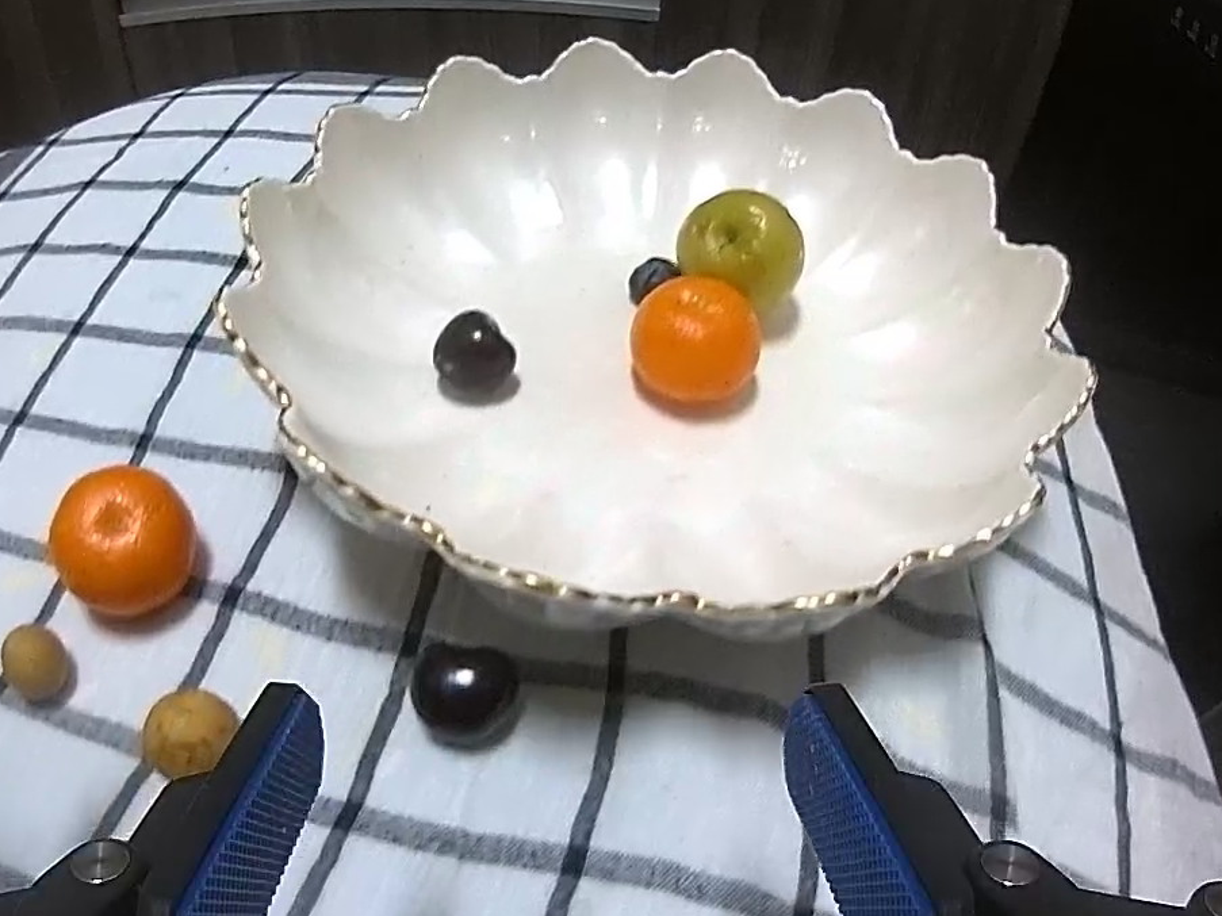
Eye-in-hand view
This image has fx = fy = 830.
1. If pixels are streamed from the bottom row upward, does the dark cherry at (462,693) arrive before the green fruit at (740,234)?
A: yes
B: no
A
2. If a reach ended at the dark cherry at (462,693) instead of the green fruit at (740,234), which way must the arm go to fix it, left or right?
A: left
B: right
B
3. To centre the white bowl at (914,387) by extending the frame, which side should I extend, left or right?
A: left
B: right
B
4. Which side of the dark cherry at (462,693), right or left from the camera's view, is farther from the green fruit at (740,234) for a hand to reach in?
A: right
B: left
B
